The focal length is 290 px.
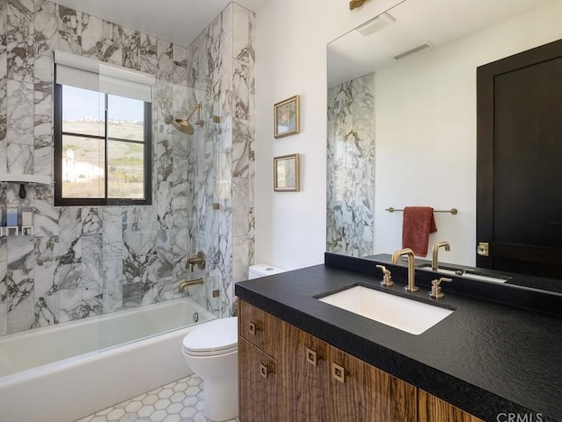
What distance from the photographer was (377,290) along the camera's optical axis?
126 cm

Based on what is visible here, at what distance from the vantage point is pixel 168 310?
2.40 m

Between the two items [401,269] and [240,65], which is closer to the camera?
[401,269]

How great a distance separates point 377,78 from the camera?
4.75 ft

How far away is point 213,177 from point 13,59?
5.36 ft

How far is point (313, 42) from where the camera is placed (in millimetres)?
1803

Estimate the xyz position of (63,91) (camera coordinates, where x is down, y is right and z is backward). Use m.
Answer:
(-0.97, -1.76, -2.32)

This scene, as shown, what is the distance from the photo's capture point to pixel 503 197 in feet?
3.42

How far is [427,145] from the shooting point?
1.25 meters

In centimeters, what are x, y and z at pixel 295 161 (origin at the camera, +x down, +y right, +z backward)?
(-33, 10, -191)

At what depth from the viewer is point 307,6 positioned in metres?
1.84

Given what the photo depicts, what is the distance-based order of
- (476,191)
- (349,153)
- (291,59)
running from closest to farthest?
(476,191) → (349,153) → (291,59)

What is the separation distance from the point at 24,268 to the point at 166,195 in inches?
44.4

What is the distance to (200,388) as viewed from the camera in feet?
6.39

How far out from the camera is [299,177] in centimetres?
192

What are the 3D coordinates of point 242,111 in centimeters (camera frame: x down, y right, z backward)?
(-79, -30, -227)

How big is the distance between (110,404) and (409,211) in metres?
2.05

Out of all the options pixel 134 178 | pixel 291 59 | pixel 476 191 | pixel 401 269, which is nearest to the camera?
pixel 476 191

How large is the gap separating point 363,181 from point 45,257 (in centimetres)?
241

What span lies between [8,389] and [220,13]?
2802 millimetres

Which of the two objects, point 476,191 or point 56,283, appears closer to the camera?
point 476,191

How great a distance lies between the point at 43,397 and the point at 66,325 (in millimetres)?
802
